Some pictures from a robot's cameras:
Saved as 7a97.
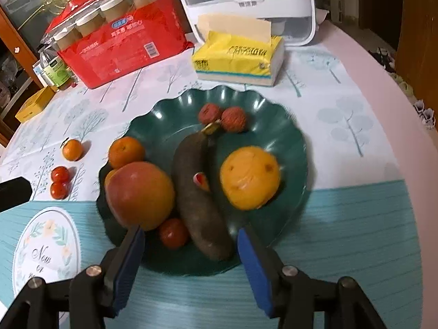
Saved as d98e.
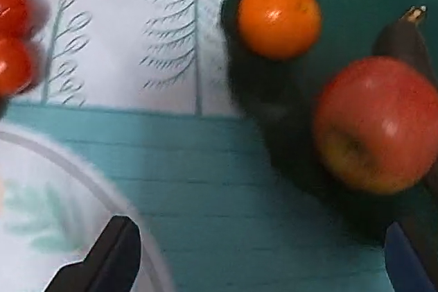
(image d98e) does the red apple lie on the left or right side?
right
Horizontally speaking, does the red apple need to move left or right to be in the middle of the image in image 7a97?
right
